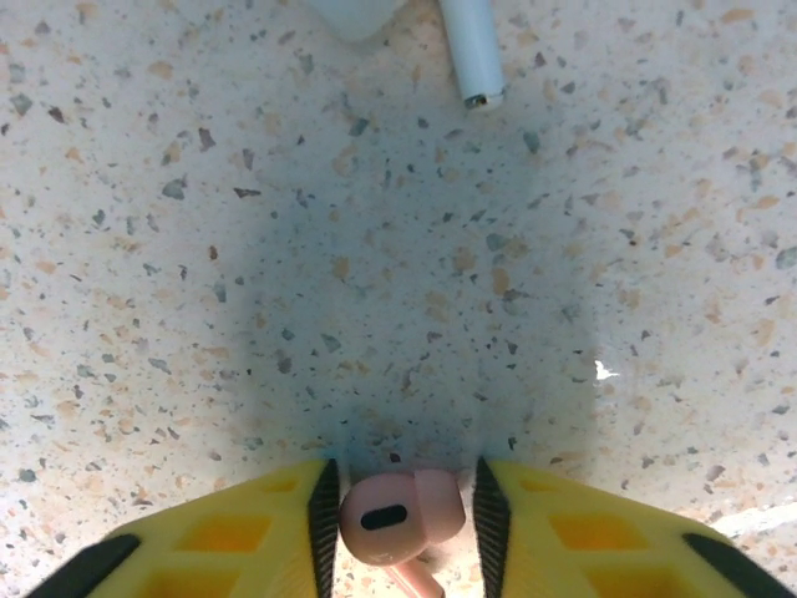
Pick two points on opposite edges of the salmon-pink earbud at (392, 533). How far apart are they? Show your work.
Actual span ≈ 2.0 cm
Edges: (341, 533), (455, 533)
Span in pixels = 455 - 341 = 114 px
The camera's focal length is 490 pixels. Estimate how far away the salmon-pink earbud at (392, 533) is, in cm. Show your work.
Distance from the camera = focal length × actual span / span in pixels = 490 × 2.0 / 114 = 8.6 cm
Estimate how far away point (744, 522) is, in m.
0.09
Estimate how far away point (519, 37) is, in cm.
6.9
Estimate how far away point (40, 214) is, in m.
0.08
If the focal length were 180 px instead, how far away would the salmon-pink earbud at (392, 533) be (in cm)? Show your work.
Distance from the camera = focal length × actual span / span in pixels = 180 × 2.0 / 114 = 3.2 cm
